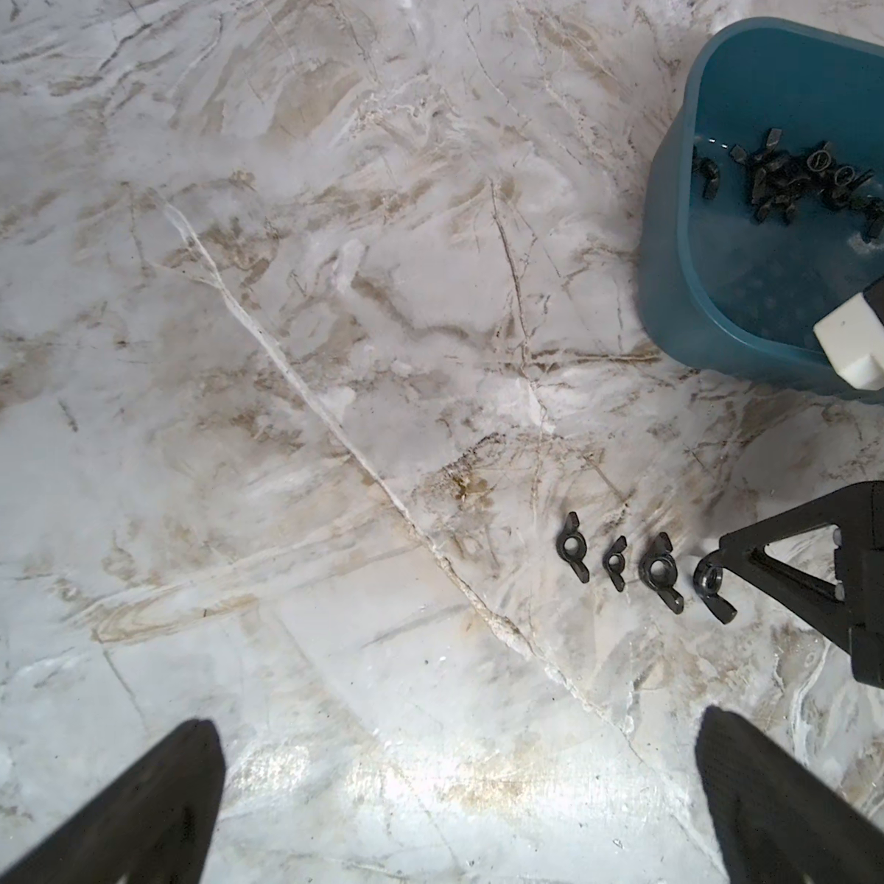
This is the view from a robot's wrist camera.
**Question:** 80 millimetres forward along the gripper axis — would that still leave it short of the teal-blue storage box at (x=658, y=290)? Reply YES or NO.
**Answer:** YES.

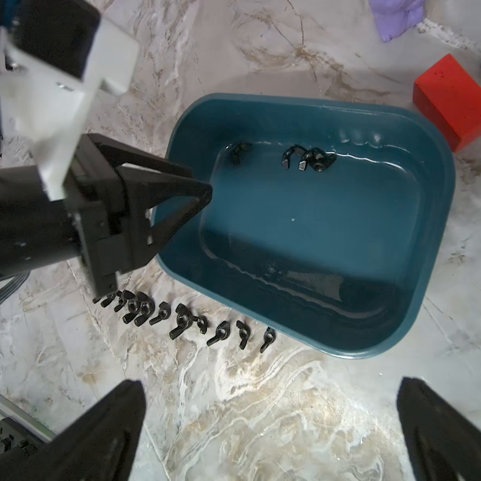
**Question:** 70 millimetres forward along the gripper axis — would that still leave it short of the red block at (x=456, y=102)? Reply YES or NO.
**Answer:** YES.

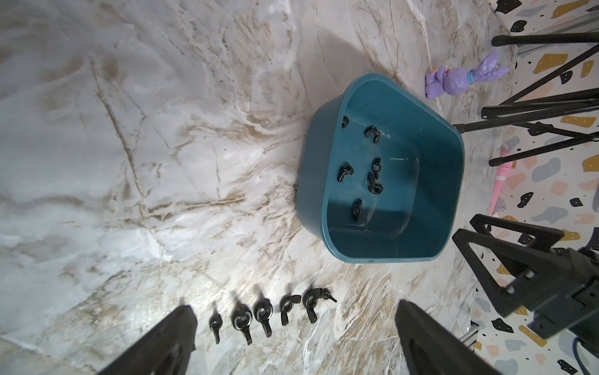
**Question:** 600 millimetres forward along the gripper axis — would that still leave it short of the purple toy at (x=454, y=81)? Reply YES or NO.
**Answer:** NO.

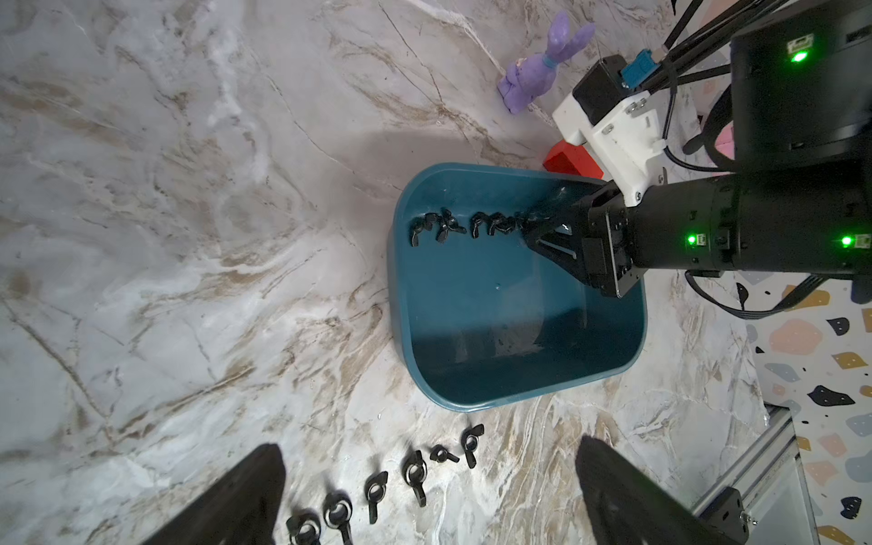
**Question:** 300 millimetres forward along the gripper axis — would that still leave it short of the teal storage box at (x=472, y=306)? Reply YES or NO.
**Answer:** NO.

